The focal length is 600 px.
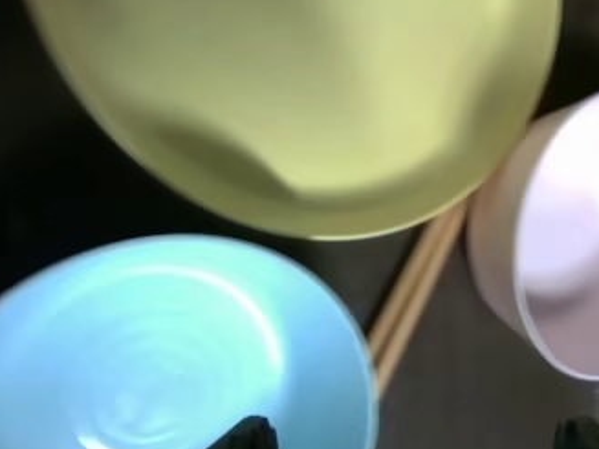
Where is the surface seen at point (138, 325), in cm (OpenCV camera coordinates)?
(-5.0, 3.2, 20.2)

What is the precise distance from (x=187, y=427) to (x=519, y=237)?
0.132 m

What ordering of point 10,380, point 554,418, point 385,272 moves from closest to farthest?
point 10,380
point 385,272
point 554,418

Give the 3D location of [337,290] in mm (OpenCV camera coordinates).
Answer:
(15, 25, 229)

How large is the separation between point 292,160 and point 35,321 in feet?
0.303

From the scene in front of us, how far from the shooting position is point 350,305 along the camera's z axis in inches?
9.13

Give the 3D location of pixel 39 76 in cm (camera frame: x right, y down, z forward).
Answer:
(-7.3, -4.2, 18.7)

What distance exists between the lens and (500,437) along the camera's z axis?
10.57 inches

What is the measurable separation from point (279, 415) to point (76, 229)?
9.3 centimetres

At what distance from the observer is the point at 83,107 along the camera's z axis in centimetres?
19.2

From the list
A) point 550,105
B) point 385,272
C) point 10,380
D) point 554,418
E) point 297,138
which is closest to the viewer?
point 10,380

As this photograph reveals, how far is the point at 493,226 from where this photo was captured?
21.9cm

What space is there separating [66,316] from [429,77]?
0.496 ft

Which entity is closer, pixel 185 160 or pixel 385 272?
pixel 185 160

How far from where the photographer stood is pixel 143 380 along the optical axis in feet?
0.673

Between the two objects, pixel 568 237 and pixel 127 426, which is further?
pixel 568 237

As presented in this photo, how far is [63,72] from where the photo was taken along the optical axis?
0.565ft

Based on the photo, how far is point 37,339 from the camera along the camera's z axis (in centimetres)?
19.1

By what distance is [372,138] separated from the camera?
8.83 inches

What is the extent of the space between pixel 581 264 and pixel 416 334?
9.6 centimetres

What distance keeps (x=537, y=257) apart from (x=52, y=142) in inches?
7.83

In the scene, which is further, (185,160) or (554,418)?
(554,418)

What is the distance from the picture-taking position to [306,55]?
0.696 ft
